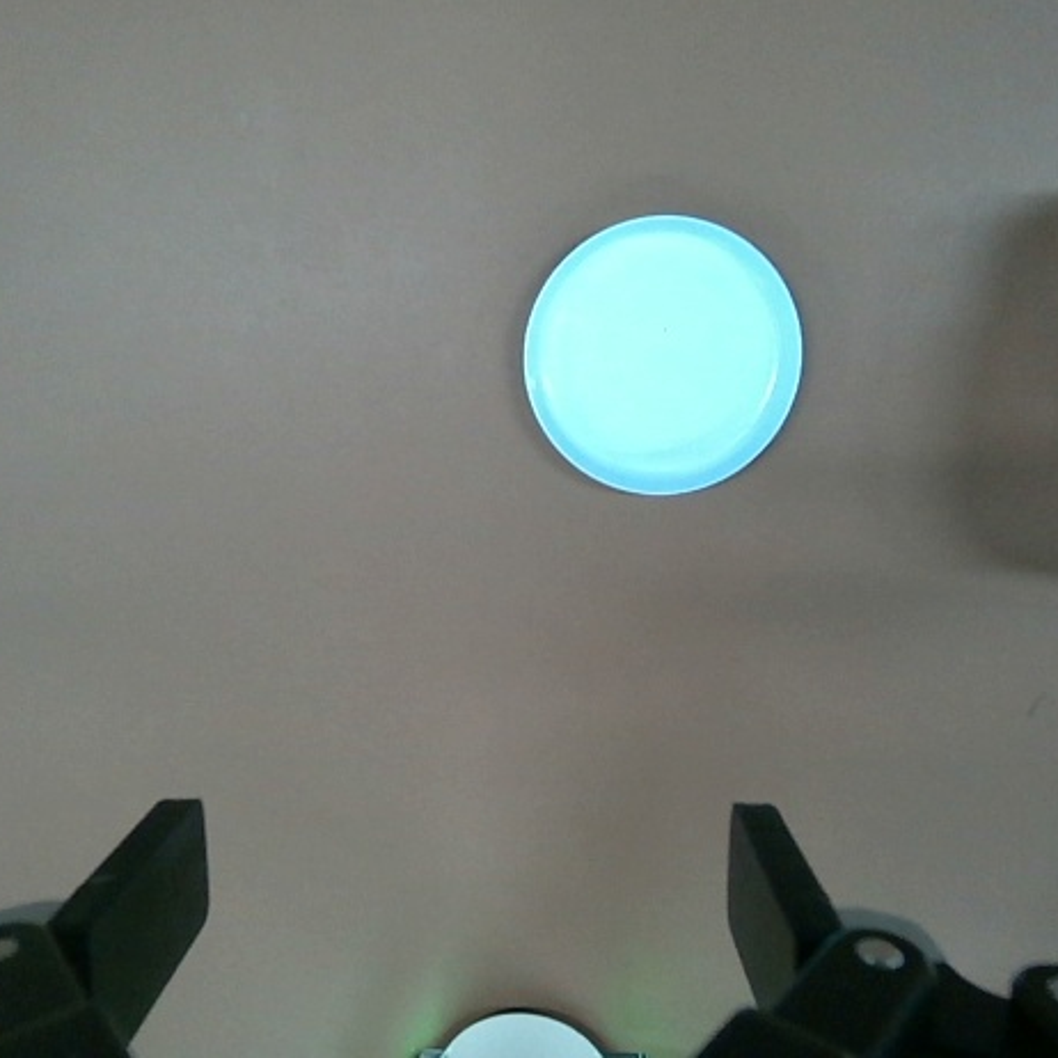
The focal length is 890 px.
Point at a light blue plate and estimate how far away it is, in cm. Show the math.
Pixel: (665, 326)
Edges: (662, 216), (662, 493)
Span in pixels = 493 - 216 = 277 px
True span ≈ 18.4 cm
Depth = focal length · true span / span in pixels = 890 · 18.4 / 277 = 59.1 cm
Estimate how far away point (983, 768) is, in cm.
65.3
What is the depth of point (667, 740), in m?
0.66
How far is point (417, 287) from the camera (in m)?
0.61
